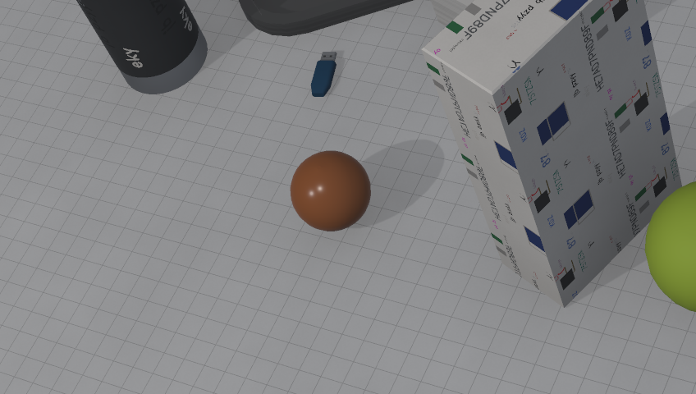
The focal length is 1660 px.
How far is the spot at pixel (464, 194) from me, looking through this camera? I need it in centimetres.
81.7cm or so.

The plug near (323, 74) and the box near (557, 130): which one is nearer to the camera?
That's the box.

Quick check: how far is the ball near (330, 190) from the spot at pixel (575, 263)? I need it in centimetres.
It comes to 12.5cm.

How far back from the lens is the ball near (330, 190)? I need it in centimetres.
79.6cm, roughly.

